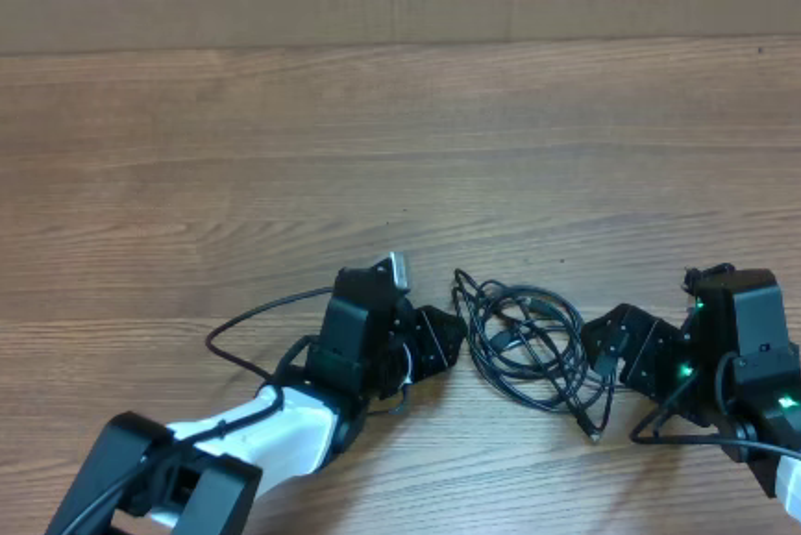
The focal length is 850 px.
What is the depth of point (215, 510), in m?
0.461
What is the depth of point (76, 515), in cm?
46.3
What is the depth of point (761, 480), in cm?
59.2
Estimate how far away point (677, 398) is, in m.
0.714
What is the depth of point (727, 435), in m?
0.598
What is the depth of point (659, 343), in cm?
73.3
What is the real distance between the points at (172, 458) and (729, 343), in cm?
40.6
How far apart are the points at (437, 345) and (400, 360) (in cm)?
3.9
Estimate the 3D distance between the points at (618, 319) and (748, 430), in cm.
18.7
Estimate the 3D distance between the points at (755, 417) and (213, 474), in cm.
36.1
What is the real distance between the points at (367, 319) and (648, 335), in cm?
24.3
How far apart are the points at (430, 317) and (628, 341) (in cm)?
18.5
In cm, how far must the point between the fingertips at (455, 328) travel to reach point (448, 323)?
3.6
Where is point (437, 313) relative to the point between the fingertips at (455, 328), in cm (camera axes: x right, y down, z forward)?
-2.0, -1.5, -5.8
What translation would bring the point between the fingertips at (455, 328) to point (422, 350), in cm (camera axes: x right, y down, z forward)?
-3.5, 2.2, -9.4
